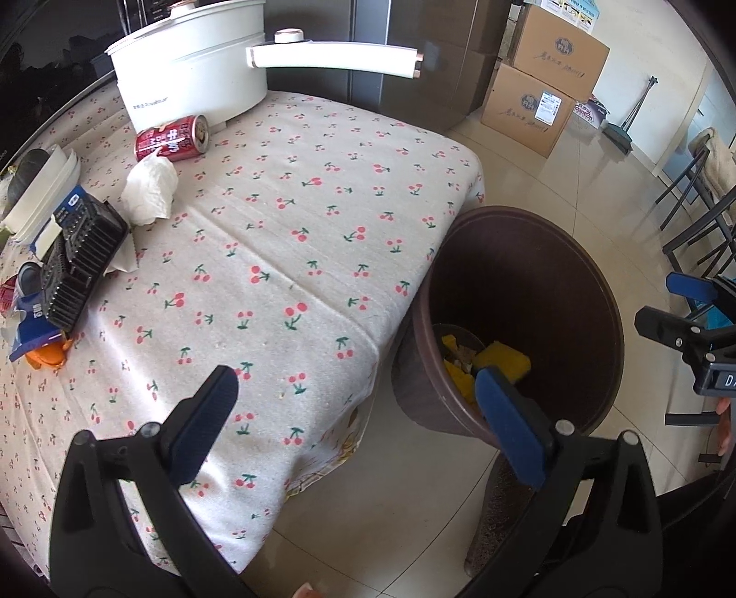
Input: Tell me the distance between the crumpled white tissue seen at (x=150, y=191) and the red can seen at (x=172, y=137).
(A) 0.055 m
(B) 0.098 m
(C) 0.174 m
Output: B
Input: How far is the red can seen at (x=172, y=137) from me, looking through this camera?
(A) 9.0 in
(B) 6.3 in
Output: A
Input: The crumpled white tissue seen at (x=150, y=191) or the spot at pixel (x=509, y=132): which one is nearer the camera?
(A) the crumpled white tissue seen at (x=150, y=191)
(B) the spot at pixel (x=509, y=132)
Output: A
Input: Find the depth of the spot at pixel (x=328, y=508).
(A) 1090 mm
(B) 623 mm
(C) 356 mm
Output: C
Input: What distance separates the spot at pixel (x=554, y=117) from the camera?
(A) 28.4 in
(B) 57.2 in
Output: A
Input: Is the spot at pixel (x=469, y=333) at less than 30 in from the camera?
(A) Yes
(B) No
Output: A
